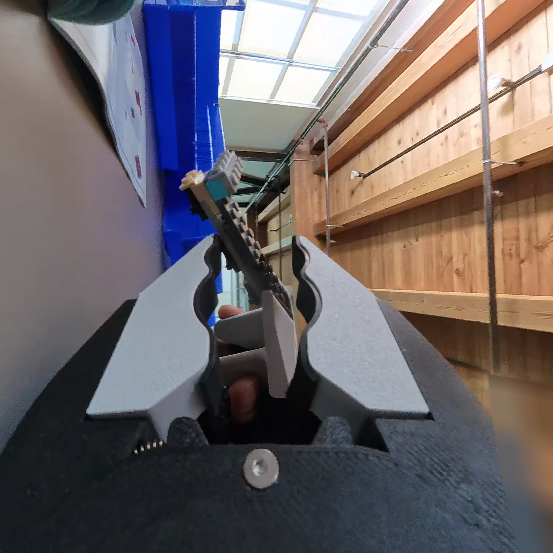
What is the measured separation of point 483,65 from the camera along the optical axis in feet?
7.062

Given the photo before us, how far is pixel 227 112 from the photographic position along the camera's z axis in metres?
4.544

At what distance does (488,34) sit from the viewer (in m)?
2.566

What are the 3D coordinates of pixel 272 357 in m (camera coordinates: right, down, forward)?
(-0.003, 0.044, 0.162)

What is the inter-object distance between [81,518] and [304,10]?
4.032 metres

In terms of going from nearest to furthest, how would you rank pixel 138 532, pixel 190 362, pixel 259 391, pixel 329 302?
1. pixel 138 532
2. pixel 190 362
3. pixel 329 302
4. pixel 259 391

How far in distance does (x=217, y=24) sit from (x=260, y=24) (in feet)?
11.254

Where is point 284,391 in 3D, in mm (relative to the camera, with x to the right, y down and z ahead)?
(4, 64, 167)

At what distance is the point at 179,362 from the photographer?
7.3cm

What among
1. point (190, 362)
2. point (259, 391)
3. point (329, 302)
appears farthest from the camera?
point (259, 391)

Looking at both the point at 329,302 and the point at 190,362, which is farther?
the point at 329,302

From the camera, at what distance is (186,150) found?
39.0 centimetres

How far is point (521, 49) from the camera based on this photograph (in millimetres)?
2454

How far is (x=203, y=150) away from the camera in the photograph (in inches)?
19.04

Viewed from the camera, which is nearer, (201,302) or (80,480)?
(80,480)

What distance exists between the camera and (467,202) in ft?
9.747

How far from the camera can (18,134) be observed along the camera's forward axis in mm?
73

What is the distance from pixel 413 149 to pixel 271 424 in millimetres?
4068

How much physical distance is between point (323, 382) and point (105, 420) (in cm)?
4.8

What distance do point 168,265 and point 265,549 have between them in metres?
0.499

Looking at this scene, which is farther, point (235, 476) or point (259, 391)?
point (259, 391)

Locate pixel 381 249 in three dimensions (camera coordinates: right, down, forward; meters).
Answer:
(1.468, -0.378, 4.267)

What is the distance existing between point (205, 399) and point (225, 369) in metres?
0.112
